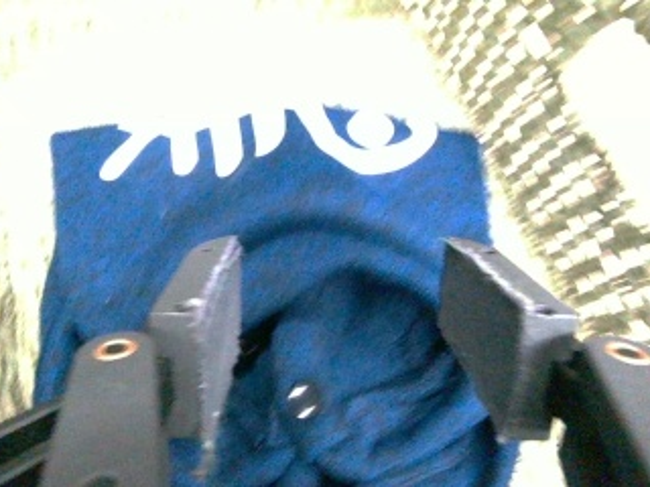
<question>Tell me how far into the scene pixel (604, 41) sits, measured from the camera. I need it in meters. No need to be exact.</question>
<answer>0.17 meters</answer>
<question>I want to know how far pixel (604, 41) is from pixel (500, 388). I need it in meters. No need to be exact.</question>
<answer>0.16 meters</answer>
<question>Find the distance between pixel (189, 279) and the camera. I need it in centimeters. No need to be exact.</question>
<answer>9 centimeters</answer>
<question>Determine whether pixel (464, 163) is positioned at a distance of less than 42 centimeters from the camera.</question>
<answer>Yes</answer>
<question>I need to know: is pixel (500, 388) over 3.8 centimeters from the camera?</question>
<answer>Yes</answer>
